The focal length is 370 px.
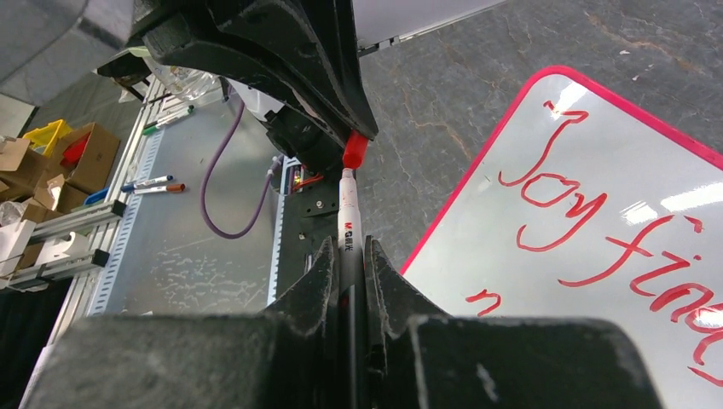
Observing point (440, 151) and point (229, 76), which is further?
point (440, 151)

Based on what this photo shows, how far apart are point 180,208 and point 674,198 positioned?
0.697m

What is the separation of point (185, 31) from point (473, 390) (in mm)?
136

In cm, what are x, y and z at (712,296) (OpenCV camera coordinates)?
(18.7, 4.8, 19.4)

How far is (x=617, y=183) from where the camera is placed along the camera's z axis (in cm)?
23.0

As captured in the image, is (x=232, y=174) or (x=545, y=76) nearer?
(x=545, y=76)

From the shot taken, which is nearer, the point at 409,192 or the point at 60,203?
the point at 409,192

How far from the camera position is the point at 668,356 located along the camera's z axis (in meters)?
0.210

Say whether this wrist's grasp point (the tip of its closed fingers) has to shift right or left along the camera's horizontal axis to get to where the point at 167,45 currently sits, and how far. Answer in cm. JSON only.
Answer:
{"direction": "left", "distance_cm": 6.5}

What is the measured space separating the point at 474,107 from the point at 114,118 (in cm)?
305.8

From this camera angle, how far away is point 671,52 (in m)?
0.448

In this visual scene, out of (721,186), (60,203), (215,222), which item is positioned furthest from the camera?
(60,203)

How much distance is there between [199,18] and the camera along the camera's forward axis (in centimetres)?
12.7

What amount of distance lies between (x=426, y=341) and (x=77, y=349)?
32 mm

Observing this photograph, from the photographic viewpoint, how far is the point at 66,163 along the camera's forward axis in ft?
7.755

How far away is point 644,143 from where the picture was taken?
0.218 metres

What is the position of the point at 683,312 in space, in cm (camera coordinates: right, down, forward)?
(18.1, 5.9, 20.4)

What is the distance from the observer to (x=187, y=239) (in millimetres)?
632

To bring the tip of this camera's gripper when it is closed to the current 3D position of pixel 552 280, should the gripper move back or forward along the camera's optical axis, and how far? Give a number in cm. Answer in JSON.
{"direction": "forward", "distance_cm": 11.6}

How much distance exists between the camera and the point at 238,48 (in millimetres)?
141

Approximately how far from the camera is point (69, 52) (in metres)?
0.079

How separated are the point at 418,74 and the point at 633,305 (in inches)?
18.70

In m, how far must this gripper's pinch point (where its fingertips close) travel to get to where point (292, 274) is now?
0.380

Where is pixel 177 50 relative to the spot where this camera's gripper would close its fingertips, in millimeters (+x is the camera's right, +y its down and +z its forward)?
(-62, -71, -22)

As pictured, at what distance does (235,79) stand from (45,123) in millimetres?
4207

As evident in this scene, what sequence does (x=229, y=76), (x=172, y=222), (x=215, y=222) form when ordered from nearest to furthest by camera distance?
1. (x=229, y=76)
2. (x=215, y=222)
3. (x=172, y=222)

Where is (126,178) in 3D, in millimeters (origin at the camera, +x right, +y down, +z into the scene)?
(-512, -60, 805)
